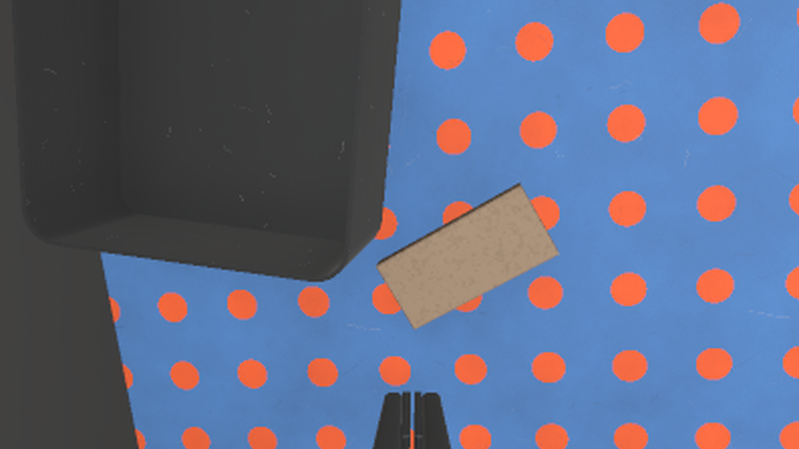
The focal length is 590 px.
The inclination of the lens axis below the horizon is 75°.
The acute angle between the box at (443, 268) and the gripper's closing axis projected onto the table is 31°.
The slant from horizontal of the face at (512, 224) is 0°.
